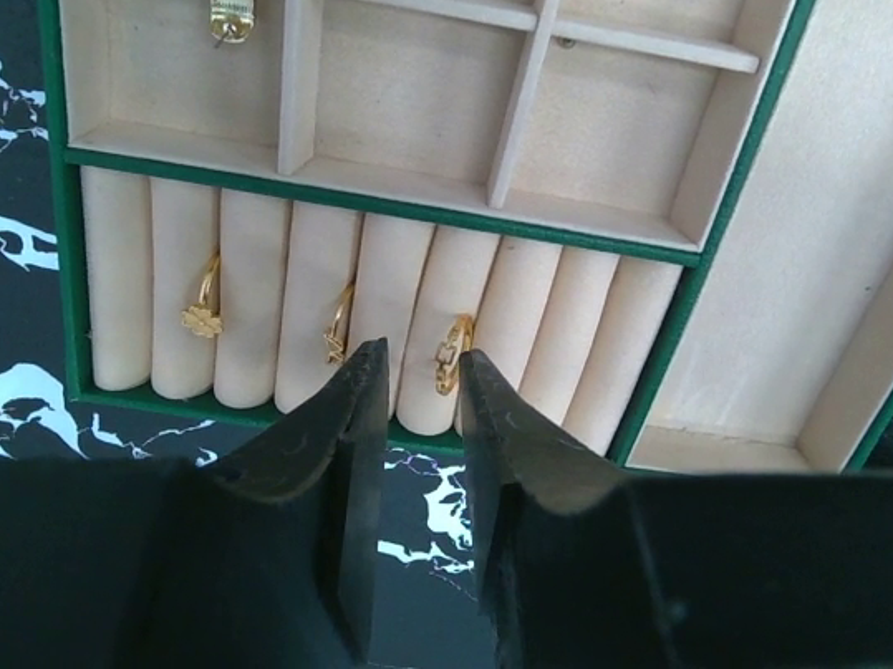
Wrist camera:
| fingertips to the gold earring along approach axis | 5 cm |
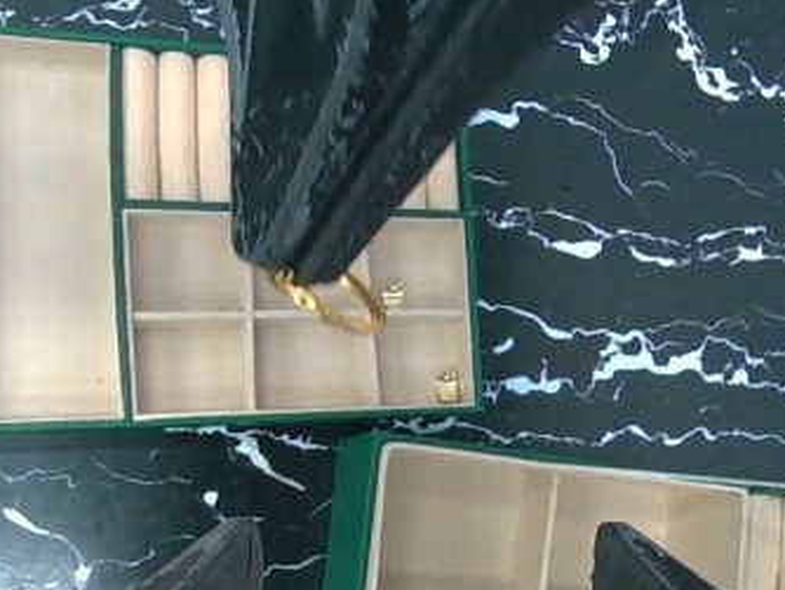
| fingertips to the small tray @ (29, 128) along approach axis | 24 cm |
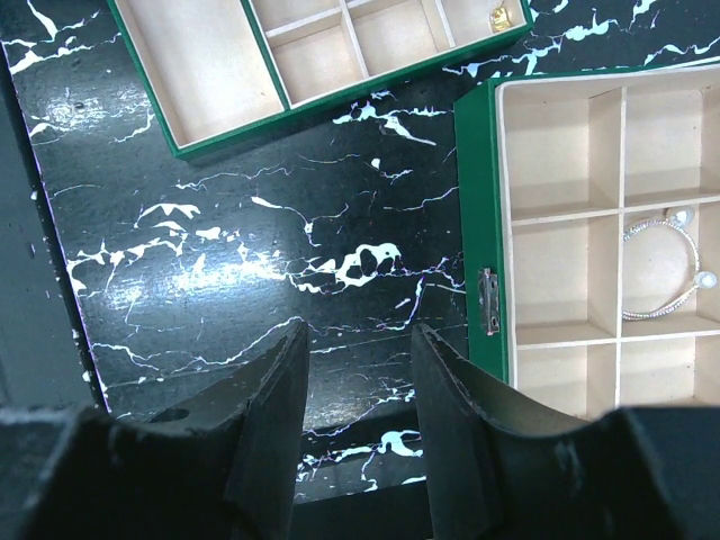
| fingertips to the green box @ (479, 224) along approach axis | 10 cm |
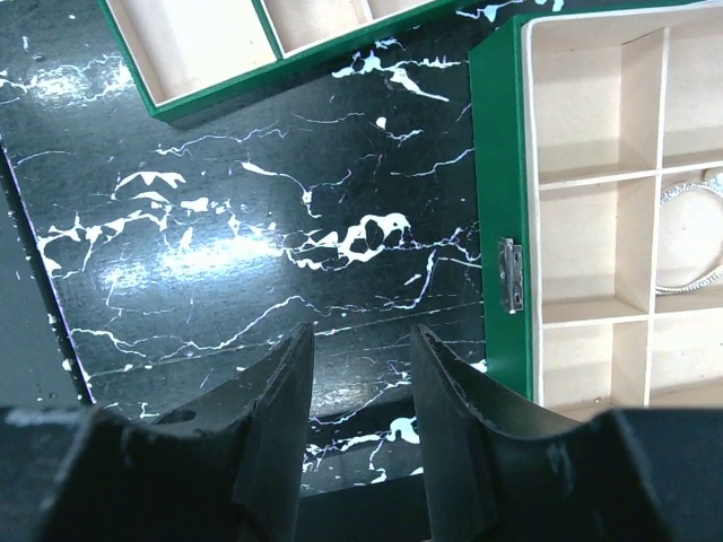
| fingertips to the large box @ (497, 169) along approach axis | 10 cm |
